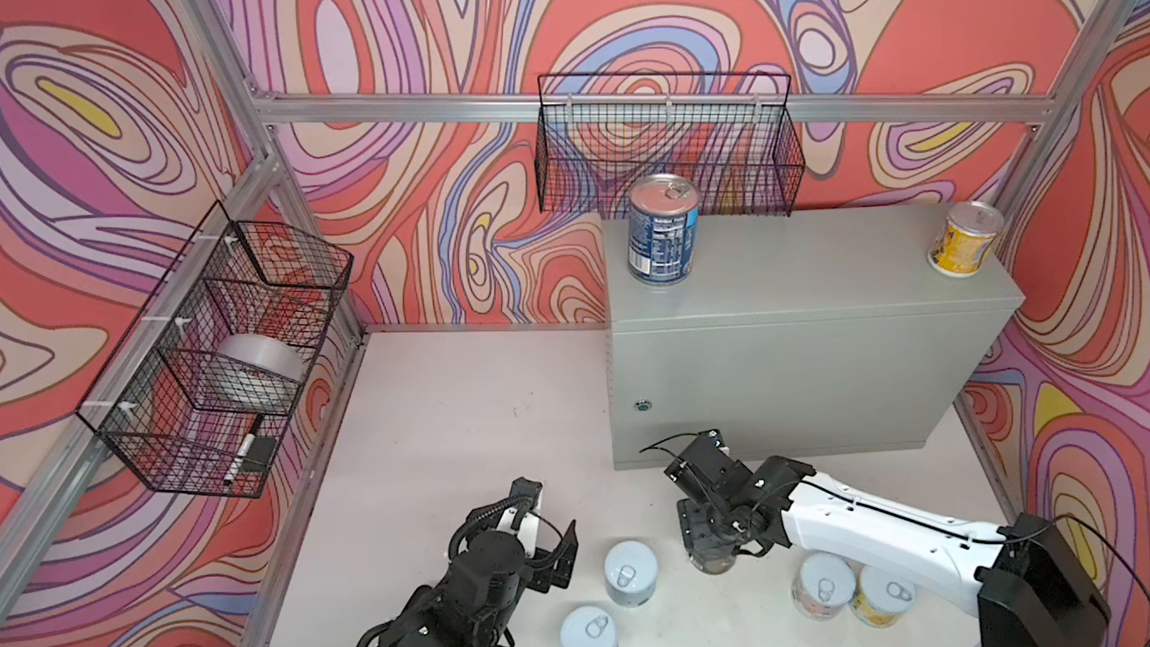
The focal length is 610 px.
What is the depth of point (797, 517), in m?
0.573
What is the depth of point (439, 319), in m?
1.266
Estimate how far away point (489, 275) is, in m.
1.192
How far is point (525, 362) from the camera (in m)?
1.272
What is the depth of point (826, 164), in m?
1.040
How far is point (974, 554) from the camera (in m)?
0.475
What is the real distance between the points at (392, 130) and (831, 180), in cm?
74.0
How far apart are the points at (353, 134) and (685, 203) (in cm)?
58.0
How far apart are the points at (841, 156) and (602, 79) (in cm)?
42.0
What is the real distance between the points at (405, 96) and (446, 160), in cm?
11.6
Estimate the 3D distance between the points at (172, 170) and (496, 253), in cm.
50.5
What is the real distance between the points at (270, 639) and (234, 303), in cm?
46.4
